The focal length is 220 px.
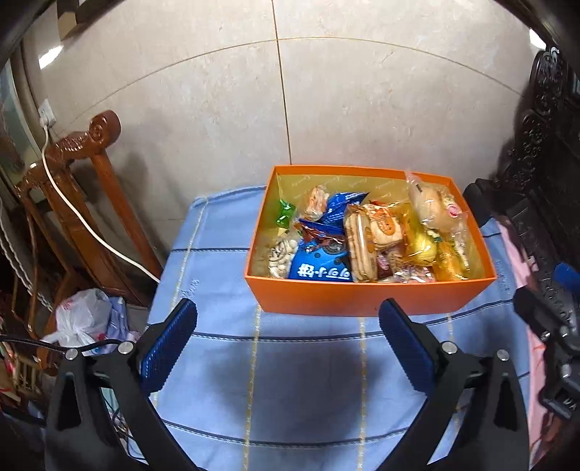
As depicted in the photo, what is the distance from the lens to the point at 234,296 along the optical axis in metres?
0.35

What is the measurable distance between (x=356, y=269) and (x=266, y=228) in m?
0.15

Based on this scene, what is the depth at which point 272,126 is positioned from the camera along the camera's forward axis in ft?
1.21

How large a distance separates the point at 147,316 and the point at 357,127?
0.75 m

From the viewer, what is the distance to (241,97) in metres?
0.32

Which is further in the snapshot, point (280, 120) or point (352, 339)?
point (280, 120)

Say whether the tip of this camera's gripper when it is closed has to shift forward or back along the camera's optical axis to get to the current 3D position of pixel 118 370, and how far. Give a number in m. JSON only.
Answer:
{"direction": "back", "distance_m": 0.081}

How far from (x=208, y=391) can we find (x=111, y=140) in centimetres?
41.9

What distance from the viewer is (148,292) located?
0.60 metres

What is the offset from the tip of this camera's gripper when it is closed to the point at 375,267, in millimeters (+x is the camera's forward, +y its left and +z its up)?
(120, -104, 2)

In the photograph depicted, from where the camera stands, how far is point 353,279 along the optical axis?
251 millimetres

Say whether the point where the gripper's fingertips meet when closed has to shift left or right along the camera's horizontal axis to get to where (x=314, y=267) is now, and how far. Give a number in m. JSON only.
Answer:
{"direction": "right", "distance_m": 0.030}

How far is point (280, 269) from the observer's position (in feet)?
1.11

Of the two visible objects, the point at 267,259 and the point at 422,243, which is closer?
the point at 422,243

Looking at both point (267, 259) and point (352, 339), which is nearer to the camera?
point (352, 339)

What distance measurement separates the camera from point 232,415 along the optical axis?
0.774ft

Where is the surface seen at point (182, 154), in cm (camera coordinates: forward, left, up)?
(41.9, 22.7, 18.2)

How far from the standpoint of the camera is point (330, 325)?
31.0 cm

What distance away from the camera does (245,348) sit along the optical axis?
0.981 feet

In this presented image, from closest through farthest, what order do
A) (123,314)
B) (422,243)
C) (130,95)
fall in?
(422,243)
(130,95)
(123,314)

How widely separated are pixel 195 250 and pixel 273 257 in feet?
0.57

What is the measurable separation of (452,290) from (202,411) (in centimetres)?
38.3

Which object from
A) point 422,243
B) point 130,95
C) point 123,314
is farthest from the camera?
point 123,314

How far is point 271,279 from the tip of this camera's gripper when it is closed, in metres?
0.11

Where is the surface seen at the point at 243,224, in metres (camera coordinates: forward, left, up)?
(0.444, 0.090, 0.029)

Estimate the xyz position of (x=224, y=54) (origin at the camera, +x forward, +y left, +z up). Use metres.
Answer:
(0.258, 0.103, 0.298)

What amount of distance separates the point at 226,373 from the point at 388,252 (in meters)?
0.29
